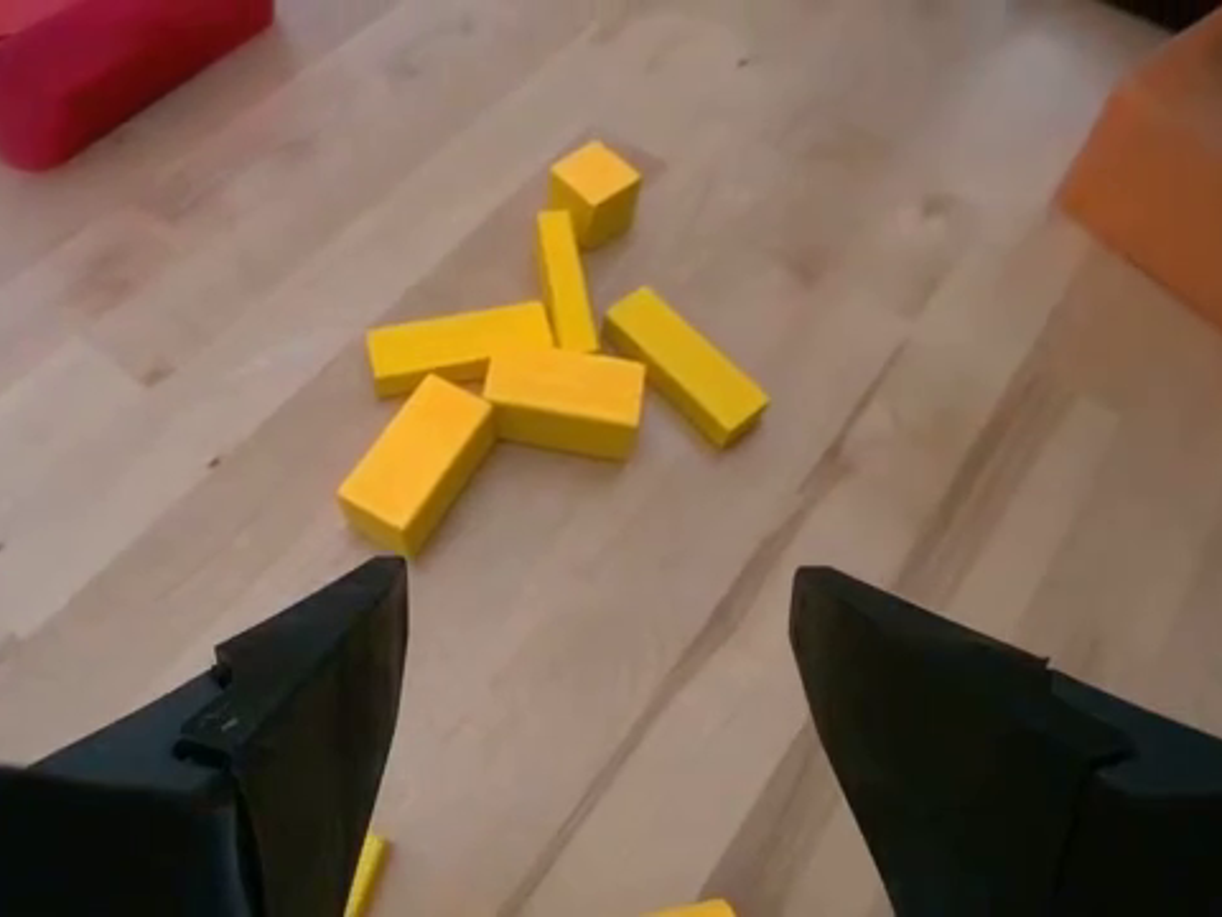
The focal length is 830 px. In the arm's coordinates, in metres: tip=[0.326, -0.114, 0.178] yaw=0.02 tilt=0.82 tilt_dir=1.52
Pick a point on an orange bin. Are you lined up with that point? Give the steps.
Orange bin: pixel (1197, 189)
Where the gripper would land, going straight down: (517, 775)
Error right in the image ≈ 0.294 m
Error up in the image ≈ 0.236 m
Image right, in the arm's axes = (cos(yaw), sin(yaw)) = (cos(0.02), sin(0.02)) = (1.000, 0.020)
Image up, in the arm's axes = (-sin(yaw), cos(yaw)) = (-0.020, 1.000)
Move = error right × image right + error up × image up = 0.294 × (1.000, 0.020) + 0.236 × (-0.020, 1.000) = (0.289, 0.242) m
Goal = tip + move = (0.326, -0.114) + (0.289, 0.242) = (0.615, 0.128) m
Length of the move = √(0.289² + 0.242²) = 0.377 m
Lined up (within 0.02 m)? 0.377 ≥ 0.02, so no
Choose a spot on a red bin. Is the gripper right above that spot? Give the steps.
Red bin: pixel (39, 90)
Where the gripper would land, going straight down: (517, 775)
Error right in the image ≈ -0.217 m
Error up in the image ≈ 0.282 m
Image right, in the arm's axes = (cos(yaw), sin(yaw)) = (cos(0.02), sin(0.02)) = (1.000, 0.020)
Image up, in the arm's axes = (-sin(yaw), cos(yaw)) = (-0.020, 1.000)
Move = error right × image right + error up × image up = -0.217 × (1.000, 0.020) + 0.282 × (-0.020, 1.000) = (-0.223, 0.278) m
Goal = tip + move = (0.326, -0.114) + (-0.223, 0.278) = (0.103, 0.164) m
Length of the move = √((-0.223)² + 0.278²) = 0.356 m
Lined up (within 0.02 m)? 0.356 ≥ 0.02, so no
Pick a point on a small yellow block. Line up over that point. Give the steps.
Small yellow block: pixel (446, 345)
Where the gripper would land, going straight down: (517, 775)
Error right in the image ≈ -0.030 m
Error up in the image ≈ 0.164 m
Image right, in the arm's axes = (cos(yaw), sin(yaw)) = (cos(0.02), sin(0.02)) = (1.000, 0.020)
Image up, in the arm's axes = (-sin(yaw), cos(yaw)) = (-0.020, 1.000)
Move = error right × image right + error up × image up = -0.030 × (1.000, 0.020) + 0.164 × (-0.020, 1.000) = (-0.033, 0.163) m
Goal = tip + move = (0.326, -0.114) + (-0.033, 0.163) = (0.293, 0.049) m
Length of the move = √((-0.033)² + 0.163²) = 0.166 m
Lined up already (within 0.02 m)? 0.166 ≥ 0.02, so no
